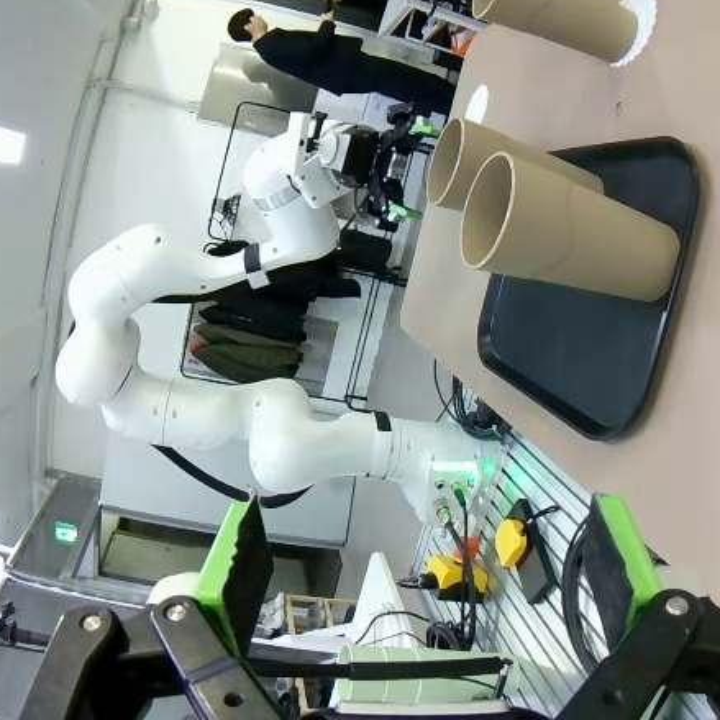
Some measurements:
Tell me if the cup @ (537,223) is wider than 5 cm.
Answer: Yes.
